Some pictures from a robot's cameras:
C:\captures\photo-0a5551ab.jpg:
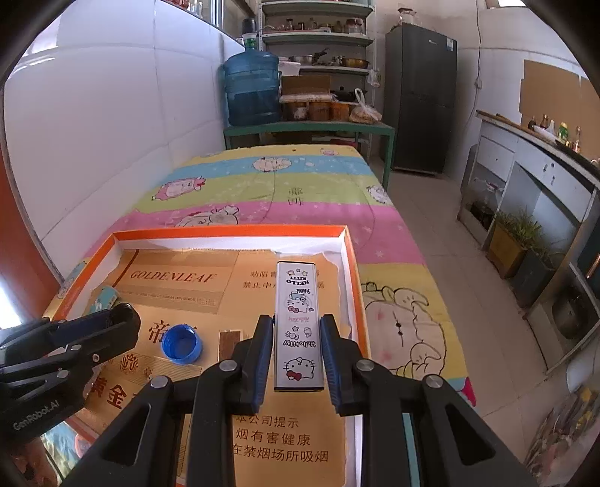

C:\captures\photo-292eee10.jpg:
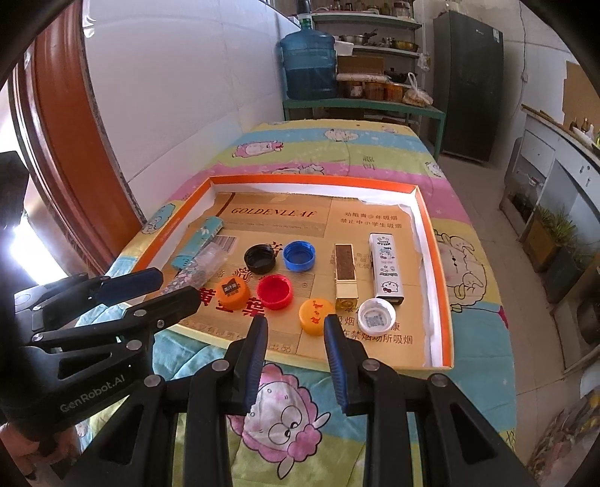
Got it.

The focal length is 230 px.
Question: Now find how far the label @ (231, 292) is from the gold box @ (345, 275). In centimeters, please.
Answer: 10 cm.

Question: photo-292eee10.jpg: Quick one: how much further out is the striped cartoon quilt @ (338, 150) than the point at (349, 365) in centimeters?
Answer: 35 cm.

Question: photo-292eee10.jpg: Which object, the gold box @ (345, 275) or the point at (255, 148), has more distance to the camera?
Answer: The point at (255, 148).

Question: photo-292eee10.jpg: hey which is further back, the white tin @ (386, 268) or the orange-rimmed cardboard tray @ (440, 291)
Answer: The white tin.

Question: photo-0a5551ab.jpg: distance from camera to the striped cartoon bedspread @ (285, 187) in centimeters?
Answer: 37 cm.

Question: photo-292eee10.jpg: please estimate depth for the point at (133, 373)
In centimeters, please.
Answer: 7 cm.

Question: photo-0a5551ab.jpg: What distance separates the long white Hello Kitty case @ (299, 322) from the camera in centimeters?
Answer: 12 cm.

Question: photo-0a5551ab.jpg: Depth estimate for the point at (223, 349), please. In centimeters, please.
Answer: 14 cm.

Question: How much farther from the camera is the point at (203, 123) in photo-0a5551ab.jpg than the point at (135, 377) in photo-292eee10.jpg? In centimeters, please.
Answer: 64 cm.

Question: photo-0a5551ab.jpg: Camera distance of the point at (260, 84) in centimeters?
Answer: 83 cm.

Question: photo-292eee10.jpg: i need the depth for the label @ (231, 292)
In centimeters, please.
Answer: 20 cm.

